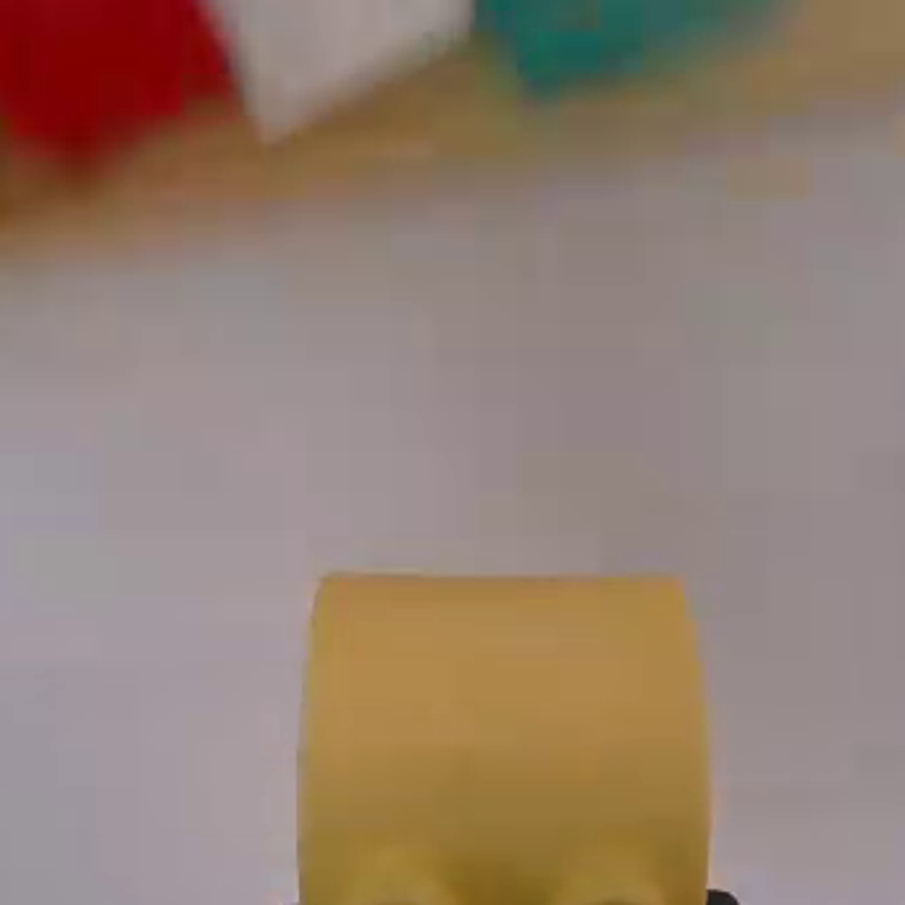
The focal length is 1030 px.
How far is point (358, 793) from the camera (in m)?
0.077
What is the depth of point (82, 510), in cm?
17.6
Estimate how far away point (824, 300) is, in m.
0.168
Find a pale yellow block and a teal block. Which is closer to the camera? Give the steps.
Pale yellow block: pixel (507, 741), depth: about 7.8 cm
Teal block: pixel (583, 14), depth: about 14.7 cm
Depths: 7.8 < 14.7
Closer to the camera: pale yellow block
